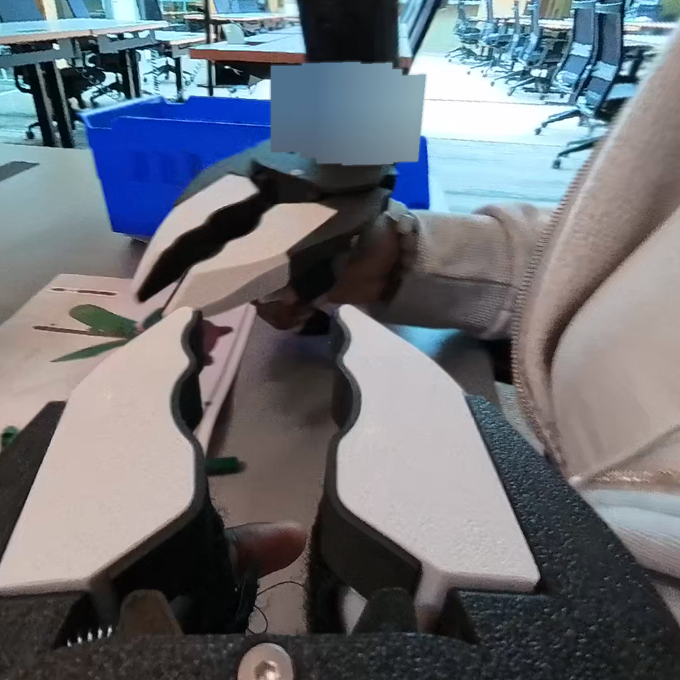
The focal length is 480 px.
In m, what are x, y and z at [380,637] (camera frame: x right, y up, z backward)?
(0.004, -0.033, -0.054)

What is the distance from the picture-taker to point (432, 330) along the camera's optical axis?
1.182 feet

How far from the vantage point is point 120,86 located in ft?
12.53

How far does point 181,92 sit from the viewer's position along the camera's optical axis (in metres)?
4.40

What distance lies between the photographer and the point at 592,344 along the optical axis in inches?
8.92

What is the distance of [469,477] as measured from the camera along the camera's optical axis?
0.08 metres

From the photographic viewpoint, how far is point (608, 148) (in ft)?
0.76

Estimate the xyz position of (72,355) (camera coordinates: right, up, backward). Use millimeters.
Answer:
(-177, -10, -288)

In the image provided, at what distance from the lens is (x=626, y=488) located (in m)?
0.19

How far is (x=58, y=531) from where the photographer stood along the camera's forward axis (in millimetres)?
63

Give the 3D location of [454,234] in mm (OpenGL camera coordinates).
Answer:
(66, 64, -305)

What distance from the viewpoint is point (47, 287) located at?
355 mm
